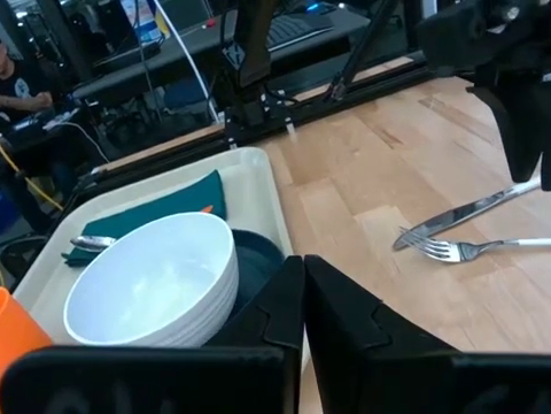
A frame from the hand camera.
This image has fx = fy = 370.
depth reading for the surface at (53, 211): 76 inches
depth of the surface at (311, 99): 28 inches
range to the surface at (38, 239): 21 inches
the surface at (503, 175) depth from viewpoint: 16 inches
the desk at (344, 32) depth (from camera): 37 inches
